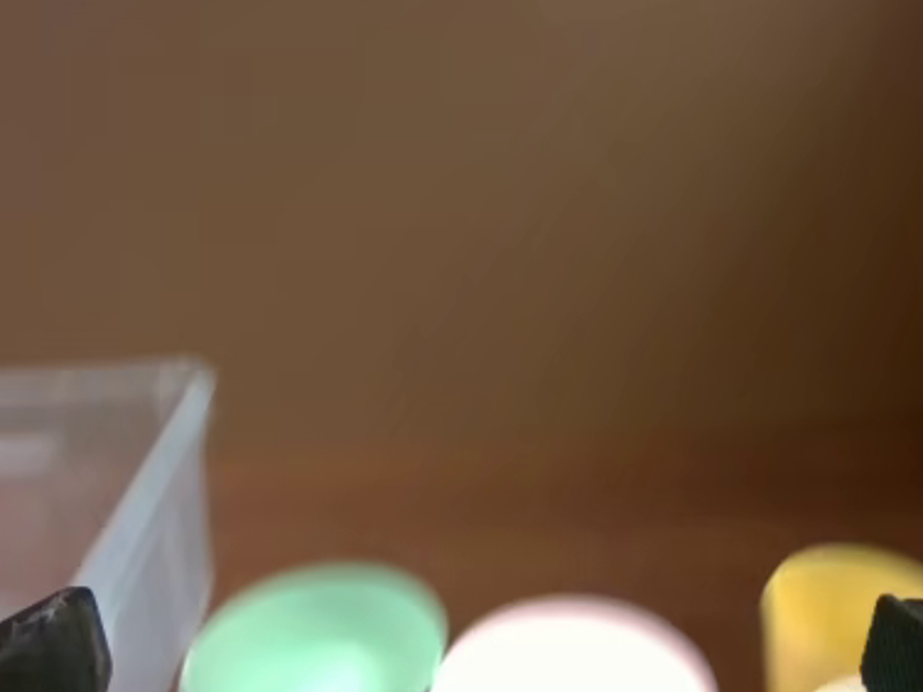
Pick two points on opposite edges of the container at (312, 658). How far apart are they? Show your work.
Physical size ≈ 12.2 cm
Edges: (179, 690), (445, 632)
Size in pixels = sqrt((445 - 179)^2 + (690 - 632)^2) = 272 px
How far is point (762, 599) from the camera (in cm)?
46.2
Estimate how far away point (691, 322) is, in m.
0.643
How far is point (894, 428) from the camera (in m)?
0.665
